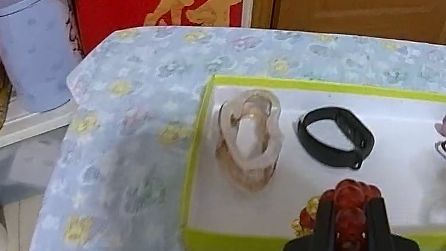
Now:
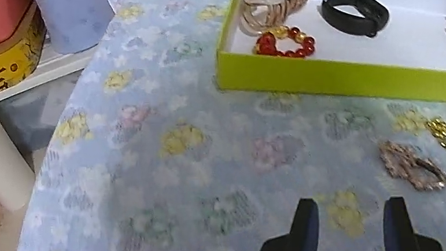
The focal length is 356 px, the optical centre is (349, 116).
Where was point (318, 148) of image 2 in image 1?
out of view
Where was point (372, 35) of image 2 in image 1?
[355, 167]
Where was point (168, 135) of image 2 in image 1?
out of view
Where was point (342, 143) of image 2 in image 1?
out of view
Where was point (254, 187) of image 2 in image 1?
out of view
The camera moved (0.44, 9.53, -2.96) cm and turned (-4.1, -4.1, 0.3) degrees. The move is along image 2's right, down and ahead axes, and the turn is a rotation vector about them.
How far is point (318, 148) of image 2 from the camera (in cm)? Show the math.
Same point in image 1: out of view, so can't triangulate
Estimated depth ≈ 22.7 cm
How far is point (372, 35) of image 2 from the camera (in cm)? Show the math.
Same point in image 1: (355, 167)
Lens distortion: small
Corrected for the turn = (355, 167) rotated by (4.1, 4.1, -0.3) degrees = (381, 141)
Parallax in y = 141 − 35 = 106 px
Pixels from centre = 141 − 116 = 25 px
Depth = (focal length × move down − pixels from centre × move ahead) ÷ parallax = (356 × 9.53 − 25 × (-2.96)) ÷ 106 = (3392.68 − (-74)) ÷ 106 = 3466.68 ÷ 106 = 32.7 cm
